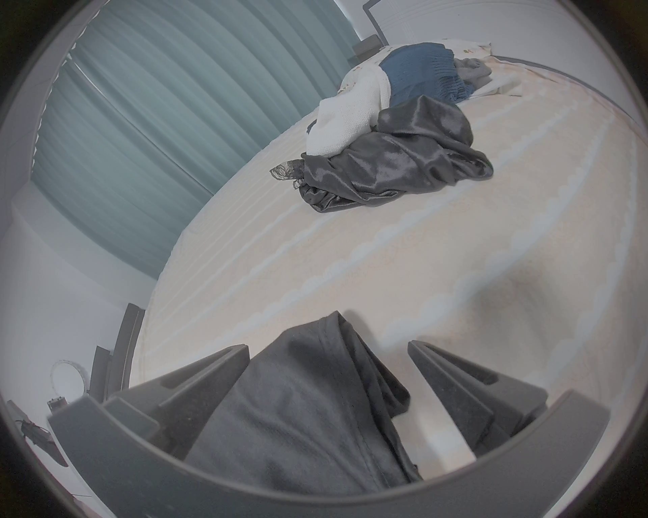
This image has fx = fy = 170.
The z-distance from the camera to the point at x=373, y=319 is 123 mm.
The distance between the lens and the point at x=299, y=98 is 990 mm.
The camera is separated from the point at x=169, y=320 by 382 mm.
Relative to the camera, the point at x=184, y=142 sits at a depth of 971 mm.
